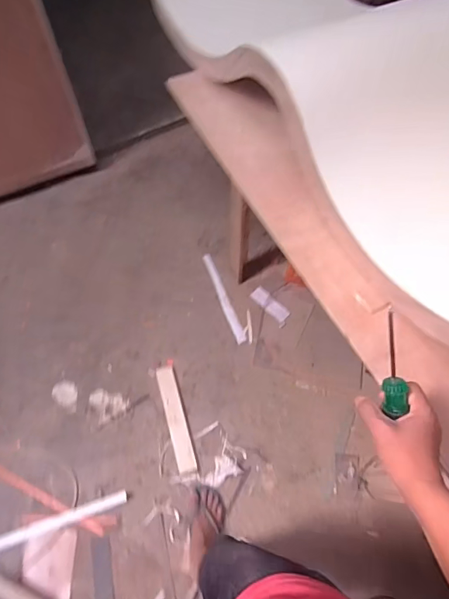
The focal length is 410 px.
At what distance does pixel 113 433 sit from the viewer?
1.430 metres

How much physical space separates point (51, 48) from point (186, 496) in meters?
1.658

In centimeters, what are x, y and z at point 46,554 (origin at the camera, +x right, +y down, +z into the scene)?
(-54.3, 77.6, 123.6)

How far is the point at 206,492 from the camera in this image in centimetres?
131.7

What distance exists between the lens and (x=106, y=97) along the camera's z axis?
2.318 m

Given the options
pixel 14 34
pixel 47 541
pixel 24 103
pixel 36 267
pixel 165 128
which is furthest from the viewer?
pixel 165 128

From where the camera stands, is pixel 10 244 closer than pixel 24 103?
No

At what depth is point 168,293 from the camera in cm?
171.5

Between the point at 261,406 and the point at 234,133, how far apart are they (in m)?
0.949

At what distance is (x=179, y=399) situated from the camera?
1489mm

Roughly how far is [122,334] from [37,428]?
0.446m

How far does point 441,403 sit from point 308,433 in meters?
0.839

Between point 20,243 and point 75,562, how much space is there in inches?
51.01

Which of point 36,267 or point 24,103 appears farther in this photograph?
point 36,267

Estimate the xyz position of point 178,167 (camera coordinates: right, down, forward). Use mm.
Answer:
(-236, -672, 2058)

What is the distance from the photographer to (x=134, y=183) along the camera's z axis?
2017 millimetres

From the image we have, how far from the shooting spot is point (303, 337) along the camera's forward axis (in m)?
1.618

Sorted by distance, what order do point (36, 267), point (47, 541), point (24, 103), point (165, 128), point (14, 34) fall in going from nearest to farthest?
point (47, 541) < point (14, 34) < point (24, 103) < point (36, 267) < point (165, 128)

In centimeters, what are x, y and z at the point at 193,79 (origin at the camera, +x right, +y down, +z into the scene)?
(-7.8, -54.6, 100.5)

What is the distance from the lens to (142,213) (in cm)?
193.9

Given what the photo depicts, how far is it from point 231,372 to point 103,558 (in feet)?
2.320

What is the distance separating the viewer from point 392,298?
2.308 feet

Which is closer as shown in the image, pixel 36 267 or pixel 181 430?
pixel 181 430
